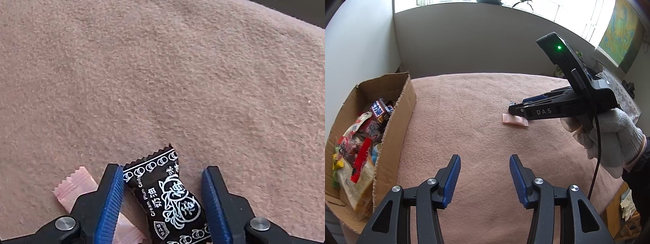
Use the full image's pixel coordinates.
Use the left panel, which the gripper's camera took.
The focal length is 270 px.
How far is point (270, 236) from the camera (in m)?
0.070
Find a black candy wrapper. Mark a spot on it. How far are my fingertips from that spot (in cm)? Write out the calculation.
Where the fingertips would meet: at (162, 178), depth: about 12.9 cm
Black candy wrapper: at (169, 206), depth: about 11.1 cm
Forward = object depth - fingertip depth = 11.1 - 12.9 = -1.8 cm
Right of the fingertips: about 0.3 cm
Down from the fingertips: about 0.8 cm
Distance = sqrt(forward^2 + right^2 + down^2) = sqrt((-1.8)^2 + 0.3^2 + 0.8^2) = 2.0 cm
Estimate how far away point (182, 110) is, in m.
0.136
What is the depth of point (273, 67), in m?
0.139
